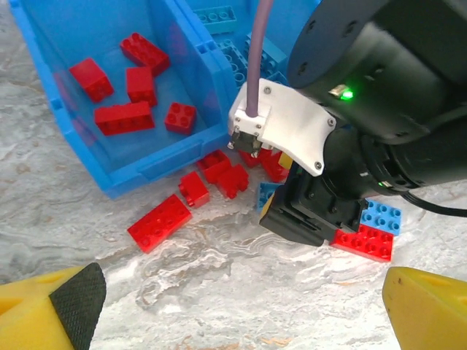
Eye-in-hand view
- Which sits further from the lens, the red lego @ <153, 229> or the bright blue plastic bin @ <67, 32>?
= bright blue plastic bin
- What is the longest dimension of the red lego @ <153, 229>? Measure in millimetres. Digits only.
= 63
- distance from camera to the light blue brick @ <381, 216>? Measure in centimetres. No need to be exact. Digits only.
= 33
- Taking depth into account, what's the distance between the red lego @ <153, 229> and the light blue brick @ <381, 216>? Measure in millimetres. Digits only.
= 257
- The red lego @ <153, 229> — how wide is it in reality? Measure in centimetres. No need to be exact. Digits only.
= 3
